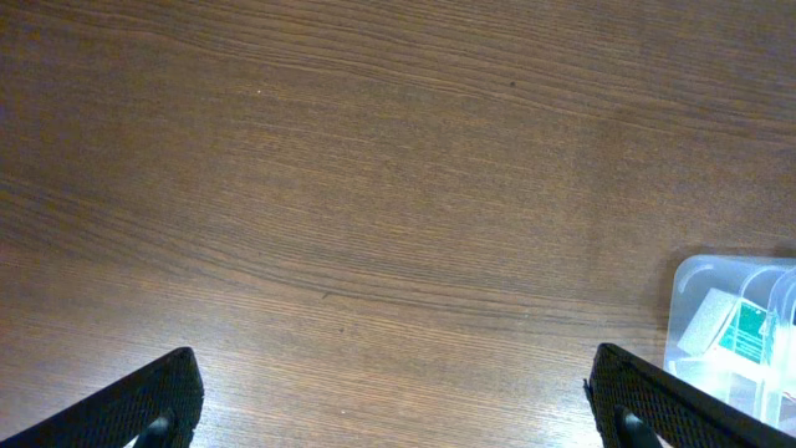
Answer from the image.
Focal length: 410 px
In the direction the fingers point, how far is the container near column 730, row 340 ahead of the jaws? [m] 0.147 meters
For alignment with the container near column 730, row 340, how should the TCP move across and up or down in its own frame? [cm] 23.4 centimeters right, 12.5 centimeters down
